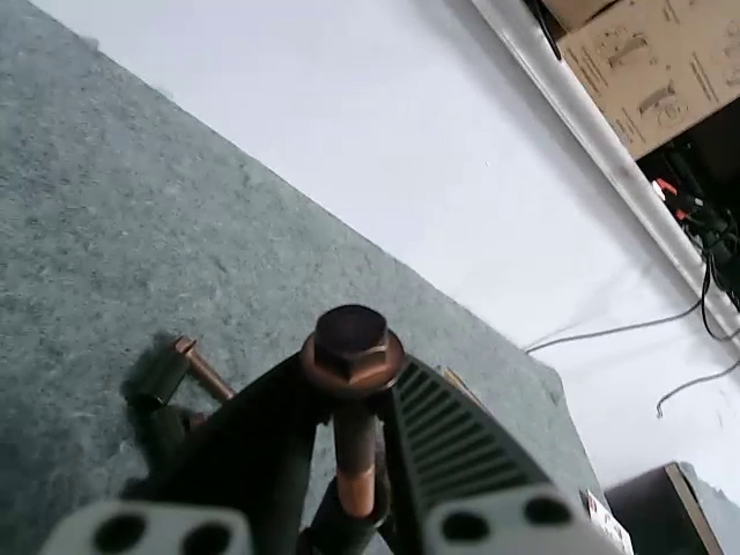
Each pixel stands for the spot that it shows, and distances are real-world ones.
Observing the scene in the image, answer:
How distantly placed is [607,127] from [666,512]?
1.016 metres

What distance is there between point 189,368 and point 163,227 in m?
0.115

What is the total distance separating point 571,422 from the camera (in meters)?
0.785

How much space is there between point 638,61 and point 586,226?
204 millimetres

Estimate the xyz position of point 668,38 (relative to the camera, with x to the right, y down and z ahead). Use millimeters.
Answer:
(286, -228, 498)

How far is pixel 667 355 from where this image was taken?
897 millimetres

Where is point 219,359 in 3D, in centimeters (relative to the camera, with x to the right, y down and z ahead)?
(-9.5, 5.2, 33.0)

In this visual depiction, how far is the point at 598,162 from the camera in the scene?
54.3 centimetres

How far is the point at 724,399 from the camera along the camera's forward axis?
104.0 centimetres

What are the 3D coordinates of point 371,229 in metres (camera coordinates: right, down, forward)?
(0.002, -0.055, 0.608)

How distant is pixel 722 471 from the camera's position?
1334mm

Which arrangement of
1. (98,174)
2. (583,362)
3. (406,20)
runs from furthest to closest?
(583,362)
(406,20)
(98,174)

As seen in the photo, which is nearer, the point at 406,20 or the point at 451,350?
the point at 406,20

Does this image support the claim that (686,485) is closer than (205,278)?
No

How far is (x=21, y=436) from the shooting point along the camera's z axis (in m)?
0.220

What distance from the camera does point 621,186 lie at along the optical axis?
0.573 m

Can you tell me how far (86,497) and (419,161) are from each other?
1.410ft

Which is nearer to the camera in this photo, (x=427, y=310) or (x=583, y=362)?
(x=427, y=310)

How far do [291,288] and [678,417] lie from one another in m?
0.981

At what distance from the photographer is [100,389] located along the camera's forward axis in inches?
10.21

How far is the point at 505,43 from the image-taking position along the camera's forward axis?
44.2 cm

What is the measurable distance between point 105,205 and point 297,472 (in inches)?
11.90

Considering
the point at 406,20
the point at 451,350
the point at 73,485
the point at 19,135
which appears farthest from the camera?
the point at 451,350
